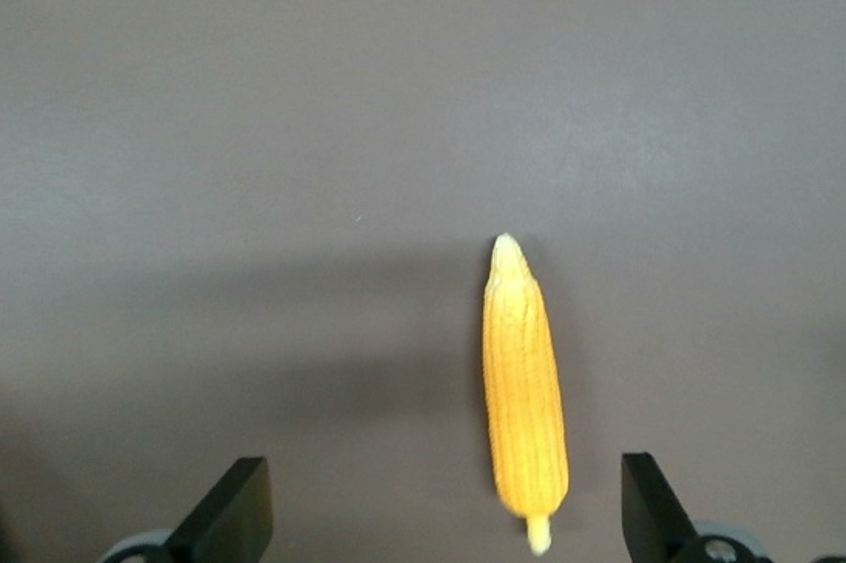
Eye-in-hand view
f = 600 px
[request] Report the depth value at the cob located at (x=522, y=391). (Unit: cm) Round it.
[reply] The camera is 37 centimeters from the cob located at (x=522, y=391).
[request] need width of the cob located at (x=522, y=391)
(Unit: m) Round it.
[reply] Roughly 0.05 meters.
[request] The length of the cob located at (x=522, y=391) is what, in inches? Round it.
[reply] Roughly 8 inches at its longest.
